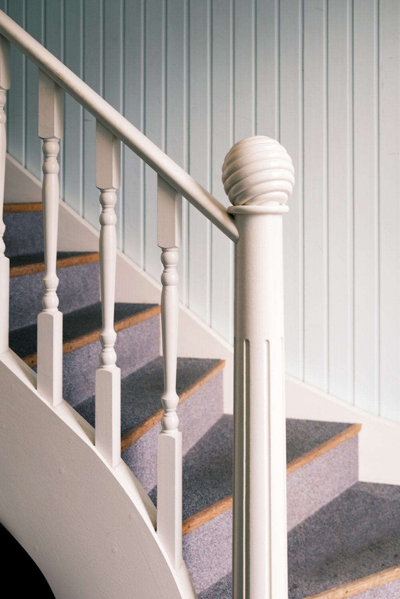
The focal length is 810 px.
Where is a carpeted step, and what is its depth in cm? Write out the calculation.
Position in the image: (213, 486)
Edges: (184, 528), (359, 429)
Span in the image = sqrt((359 - 184)^2 + (528 - 429)^2) = 201 px
True span ≈ 46.9 cm
Depth = focal length * true span / span in the image = 810 * 46.9 / 201 = 189.0 cm
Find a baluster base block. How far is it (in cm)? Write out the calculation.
Position in the image: (170, 494)
Edges: (169, 431), (175, 569)
Span in the image = sqrt((175 - 169)^2 + (569 - 431)^2) = 138 px
True span ≈ 25.5 cm
Depth = focal length * true span / span in the image = 810 * 25.5 / 138 = 149.7 cm
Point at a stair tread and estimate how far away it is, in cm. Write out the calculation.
Position in the image: (219, 459)
Edges: (151, 496), (350, 425)
Span in the image = sqrt((350 - 151)^2 + (496 - 425)^2) = 211 px
True span ≈ 49.8 cm
Depth = focal length * true span / span in the image = 810 * 49.8 / 211 = 191.2 cm
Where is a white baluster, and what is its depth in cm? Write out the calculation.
Position in the image: (169, 395)
Edges: (160, 177), (175, 566)
Span in the image = sqrt((175 - 160)^2 + (566 - 177)^2) = 389 px
True span ≈ 72.0 cm
Depth = focal length * true span / span in the image = 810 * 72.0 / 389 = 149.9 cm
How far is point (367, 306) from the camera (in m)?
2.198
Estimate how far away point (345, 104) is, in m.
2.169
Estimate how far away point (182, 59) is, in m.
2.274
